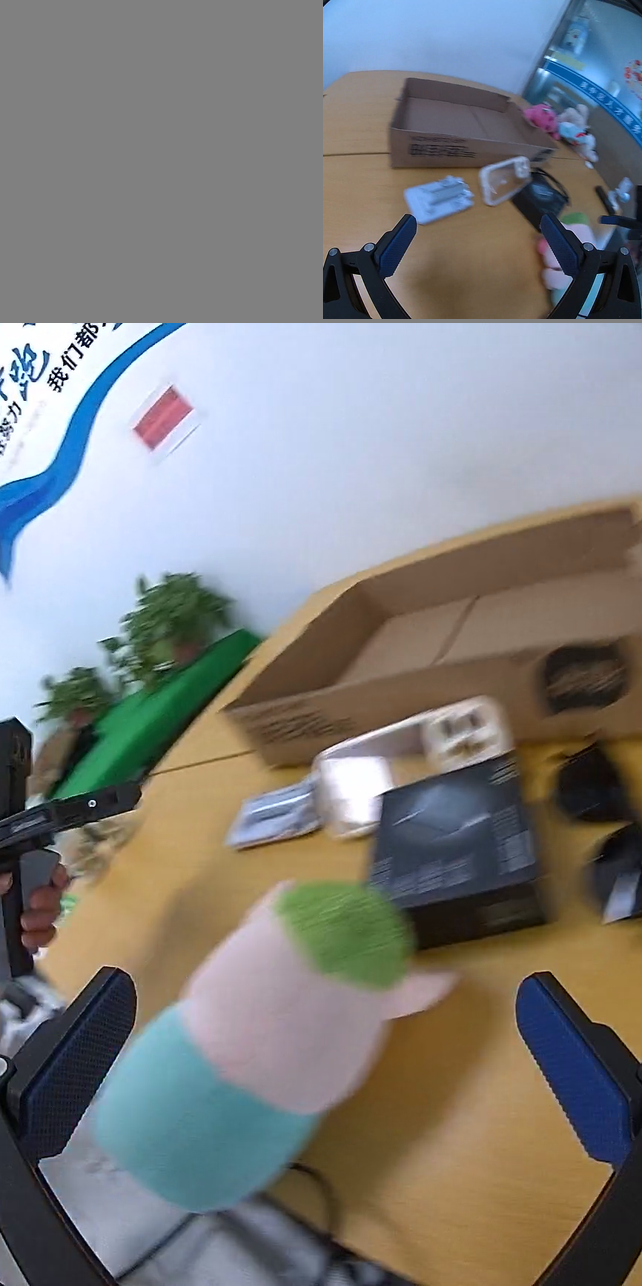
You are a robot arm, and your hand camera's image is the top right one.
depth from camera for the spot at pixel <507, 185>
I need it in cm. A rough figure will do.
34 cm.
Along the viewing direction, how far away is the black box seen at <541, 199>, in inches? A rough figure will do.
11 in.
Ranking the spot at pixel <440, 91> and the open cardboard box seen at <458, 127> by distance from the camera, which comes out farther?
The spot at pixel <440, 91>.
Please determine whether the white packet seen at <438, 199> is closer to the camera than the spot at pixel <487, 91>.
Yes.
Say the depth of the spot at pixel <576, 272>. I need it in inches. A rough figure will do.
2 in.
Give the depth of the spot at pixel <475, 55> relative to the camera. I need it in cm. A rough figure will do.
89 cm.
